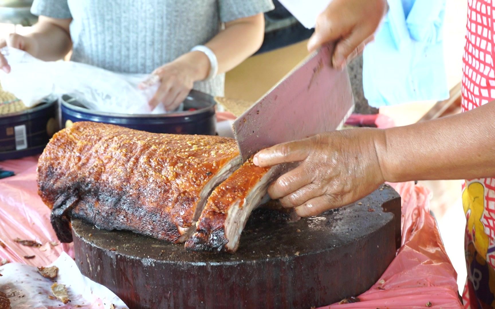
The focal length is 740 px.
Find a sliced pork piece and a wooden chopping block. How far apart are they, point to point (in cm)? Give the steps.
Sliced pork piece: at (131, 178), depth ≈ 100.5 cm
Wooden chopping block: at (255, 264), depth ≈ 92.4 cm
Difference across the image ≈ 19.8 cm
Depth difference = 100.5 − 92.4 = 8.1 cm
Distance = √(difference across the image² + depth difference²) = √(19.8² + 8.1²) = 21.4 cm
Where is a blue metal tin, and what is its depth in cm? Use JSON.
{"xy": [151, 121], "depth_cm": 129.2}
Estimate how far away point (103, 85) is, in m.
1.380
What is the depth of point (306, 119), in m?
1.016
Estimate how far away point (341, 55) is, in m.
1.048
